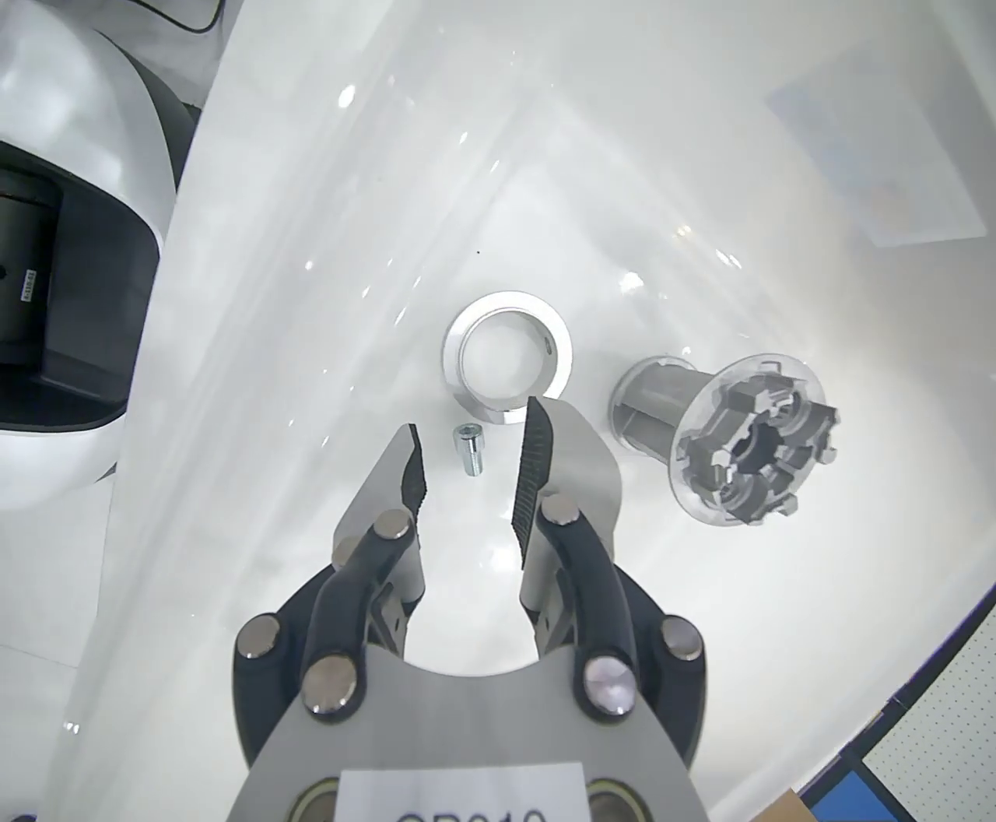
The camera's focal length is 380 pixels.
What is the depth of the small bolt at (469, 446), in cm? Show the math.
True span ~ 2.5 cm
Edge pixels: (466, 424), (475, 477)
Span in the image = sqrt((475 - 466)**2 + (477 - 424)**2) = 54 px
Distance from the camera = focal length * true span / span in the image = 380 * 2.5 / 54 = 17.6 cm
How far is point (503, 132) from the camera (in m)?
0.132
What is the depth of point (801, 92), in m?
0.144
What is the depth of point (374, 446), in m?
0.161
